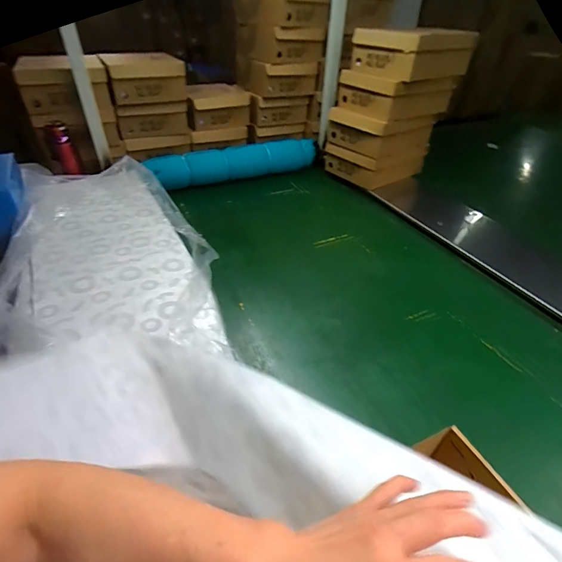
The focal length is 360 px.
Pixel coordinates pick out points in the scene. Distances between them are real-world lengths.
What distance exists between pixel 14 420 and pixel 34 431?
0.99 inches

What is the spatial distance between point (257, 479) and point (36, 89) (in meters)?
1.663

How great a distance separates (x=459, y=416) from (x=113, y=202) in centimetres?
99.5

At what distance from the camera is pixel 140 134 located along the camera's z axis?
4.735ft

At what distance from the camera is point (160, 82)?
132.2cm

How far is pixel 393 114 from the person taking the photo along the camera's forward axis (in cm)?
118.7

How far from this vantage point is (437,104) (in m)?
1.290

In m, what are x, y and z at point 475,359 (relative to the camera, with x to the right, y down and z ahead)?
(0.402, 0.162, 0.743)

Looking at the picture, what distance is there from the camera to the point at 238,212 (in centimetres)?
135.3

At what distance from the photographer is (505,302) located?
90.8 cm

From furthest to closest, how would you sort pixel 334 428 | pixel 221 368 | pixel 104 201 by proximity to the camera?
pixel 104 201 > pixel 221 368 > pixel 334 428

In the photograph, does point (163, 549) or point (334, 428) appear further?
point (334, 428)

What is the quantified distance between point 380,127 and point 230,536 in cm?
123.1

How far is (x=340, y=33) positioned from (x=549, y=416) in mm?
1446

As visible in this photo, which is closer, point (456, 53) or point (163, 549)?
point (163, 549)

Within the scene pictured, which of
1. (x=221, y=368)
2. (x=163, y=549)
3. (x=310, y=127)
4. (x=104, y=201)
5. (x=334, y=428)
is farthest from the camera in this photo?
(x=310, y=127)

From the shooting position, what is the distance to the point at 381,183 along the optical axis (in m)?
1.367

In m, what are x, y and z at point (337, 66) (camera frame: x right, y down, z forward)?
(0.227, -0.865, 1.447)

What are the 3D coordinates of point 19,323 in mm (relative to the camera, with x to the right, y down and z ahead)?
(-432, 71, 594)

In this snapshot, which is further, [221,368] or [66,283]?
[66,283]

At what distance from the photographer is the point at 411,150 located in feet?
4.240

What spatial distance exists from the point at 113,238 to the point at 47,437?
550mm

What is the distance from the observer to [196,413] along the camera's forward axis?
0.434m
